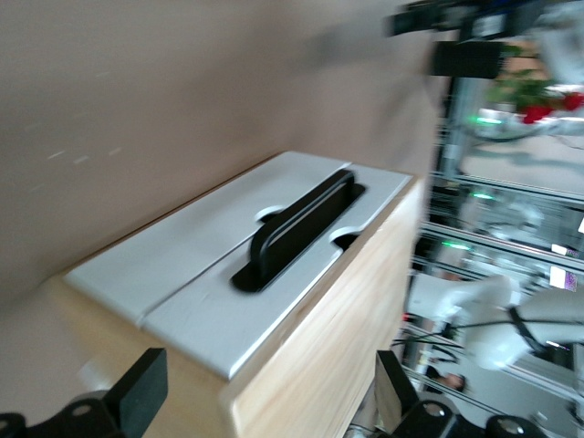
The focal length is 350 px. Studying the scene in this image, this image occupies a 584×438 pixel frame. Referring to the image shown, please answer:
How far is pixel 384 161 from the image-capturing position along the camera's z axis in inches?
38.42

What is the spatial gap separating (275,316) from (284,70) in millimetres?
375

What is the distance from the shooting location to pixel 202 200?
0.398m

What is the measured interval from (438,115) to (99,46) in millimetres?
1396

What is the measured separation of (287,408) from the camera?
0.258 metres

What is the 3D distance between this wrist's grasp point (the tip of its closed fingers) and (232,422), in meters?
0.067

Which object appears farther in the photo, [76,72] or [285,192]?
[285,192]

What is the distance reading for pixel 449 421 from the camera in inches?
3.90

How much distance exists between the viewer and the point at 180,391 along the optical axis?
0.229 meters

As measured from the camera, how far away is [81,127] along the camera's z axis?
0.936ft

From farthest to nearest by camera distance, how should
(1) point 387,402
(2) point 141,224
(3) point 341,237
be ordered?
(2) point 141,224
(3) point 341,237
(1) point 387,402

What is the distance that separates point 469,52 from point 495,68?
10.1cm

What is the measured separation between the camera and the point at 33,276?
28.2 centimetres

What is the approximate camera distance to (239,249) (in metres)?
0.308

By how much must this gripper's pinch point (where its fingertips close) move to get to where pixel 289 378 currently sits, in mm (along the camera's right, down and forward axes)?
(7, 46, 81)

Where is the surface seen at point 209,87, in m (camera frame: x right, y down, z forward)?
(-0.094, -0.150, 0.388)

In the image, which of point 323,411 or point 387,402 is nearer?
point 387,402

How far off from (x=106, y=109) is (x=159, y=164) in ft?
0.241

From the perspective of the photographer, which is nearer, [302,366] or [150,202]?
[302,366]

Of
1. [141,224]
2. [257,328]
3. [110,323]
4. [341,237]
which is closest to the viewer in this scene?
[257,328]

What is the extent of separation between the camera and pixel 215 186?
1.436ft

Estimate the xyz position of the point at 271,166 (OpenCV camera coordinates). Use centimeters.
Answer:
(-3.1, -7.5, 47.2)

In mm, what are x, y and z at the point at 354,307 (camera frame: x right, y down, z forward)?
(56, 79, 332)

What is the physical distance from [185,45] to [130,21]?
0.060 meters

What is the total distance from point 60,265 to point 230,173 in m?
0.218

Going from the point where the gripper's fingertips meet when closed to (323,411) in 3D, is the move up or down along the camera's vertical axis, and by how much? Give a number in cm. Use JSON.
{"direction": "down", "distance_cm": 12.1}

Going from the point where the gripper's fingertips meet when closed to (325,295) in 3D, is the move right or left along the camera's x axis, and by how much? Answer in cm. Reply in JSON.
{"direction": "right", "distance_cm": 3.3}
